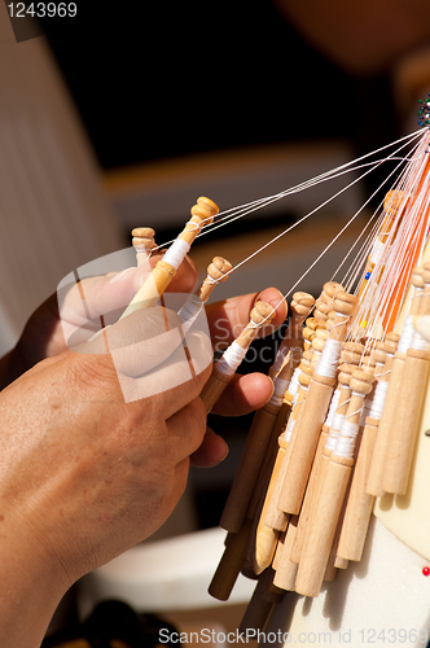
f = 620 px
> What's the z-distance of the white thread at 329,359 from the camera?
Around 25.2 centimeters.
